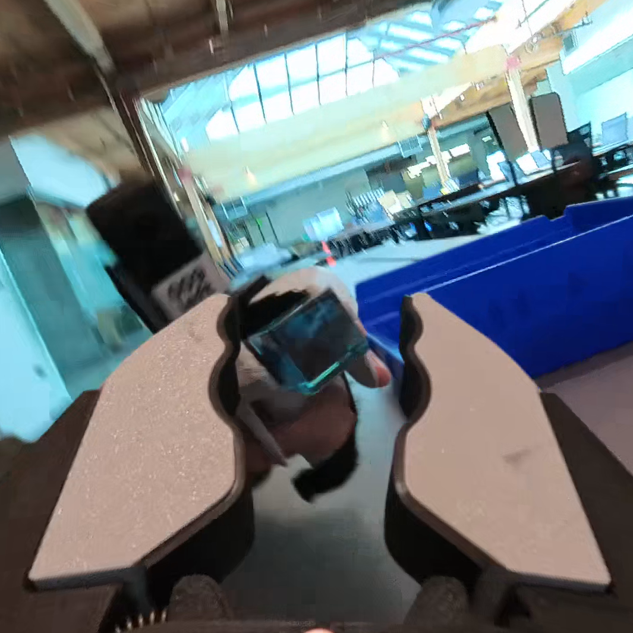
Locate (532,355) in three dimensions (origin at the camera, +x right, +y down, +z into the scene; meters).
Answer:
(0.177, 0.032, 0.387)

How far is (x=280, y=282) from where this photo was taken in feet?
0.704

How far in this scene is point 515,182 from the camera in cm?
311.1

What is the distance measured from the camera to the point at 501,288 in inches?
14.47

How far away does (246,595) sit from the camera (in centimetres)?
25.4

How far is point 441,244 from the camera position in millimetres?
1231

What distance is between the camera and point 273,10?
5029 mm

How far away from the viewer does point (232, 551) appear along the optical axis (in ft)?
0.242

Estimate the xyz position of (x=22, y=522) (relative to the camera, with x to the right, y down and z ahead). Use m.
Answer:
(-0.041, 0.029, 0.067)

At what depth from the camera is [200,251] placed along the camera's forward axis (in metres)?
0.276

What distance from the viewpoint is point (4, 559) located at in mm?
63

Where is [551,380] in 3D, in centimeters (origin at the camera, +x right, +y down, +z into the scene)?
(19.0, 5.2, 38.2)
